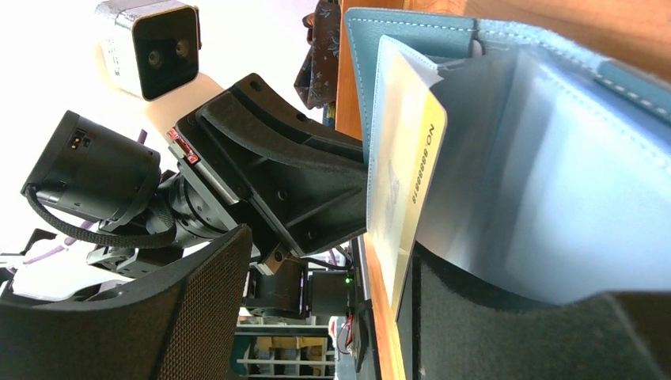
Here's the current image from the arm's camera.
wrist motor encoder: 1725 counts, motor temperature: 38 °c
What's farther from the viewpoint: the card seen at <403, 182> or the spot at <343, 104>? -> the spot at <343, 104>
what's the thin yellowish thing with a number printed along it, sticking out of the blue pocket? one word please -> card
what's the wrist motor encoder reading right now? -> 1725 counts
I'm trying to tell which is farther from the camera, the spot at <327, 163> or the spot at <501, 95>. -> the spot at <327, 163>
Could you work out the distance between the card seen at <403, 182> and the spot at <412, 239>? -> approximately 1.8 cm
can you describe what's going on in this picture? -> a gripper's dark textured fingers are around a yellowish card with a number printed on it, which sits in a blue stitched holder or wallet. another black robot arm with a gripper is on the left, in front of a bright white background. a brown wooden surface runs along the top right and behind the card.
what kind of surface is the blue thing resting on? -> it's resting on a brown wooden surface.
What is the distance between the camera and the spot at <412, 239>? -> approximately 10.2 cm
